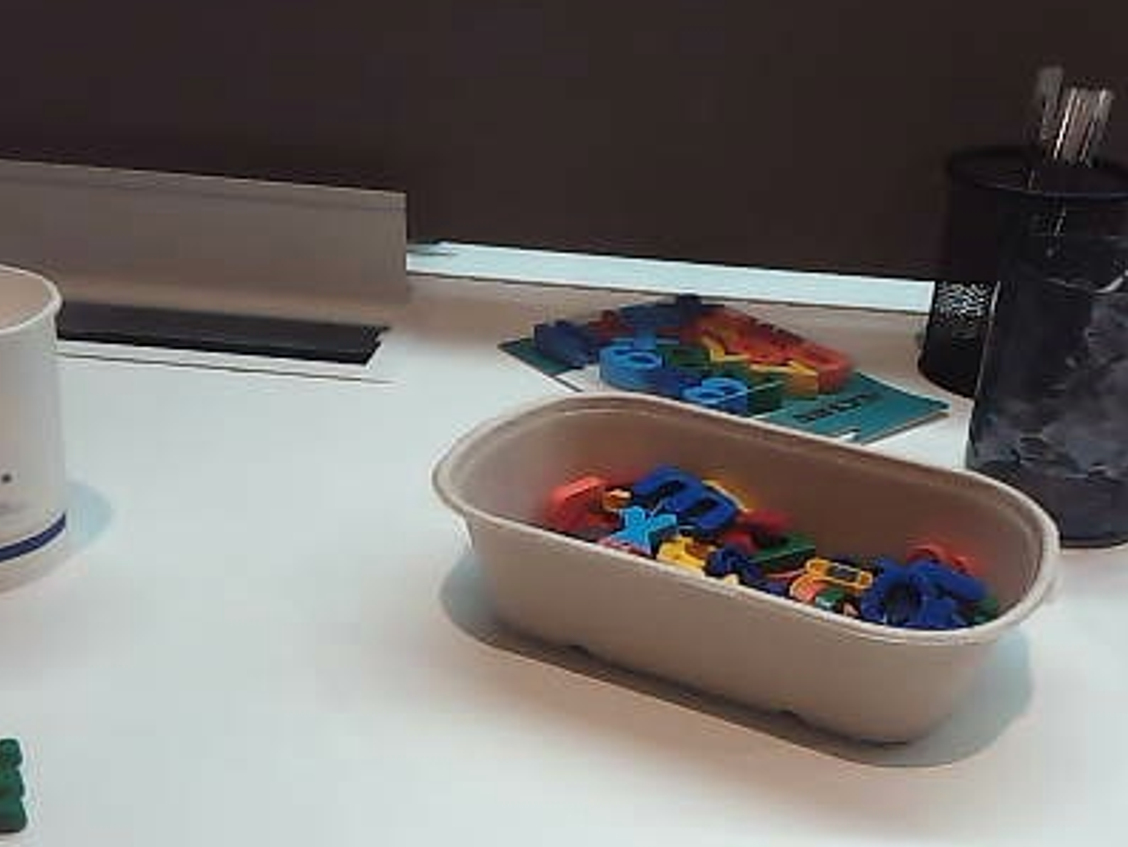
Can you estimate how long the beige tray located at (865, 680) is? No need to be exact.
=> Probably 169 mm.
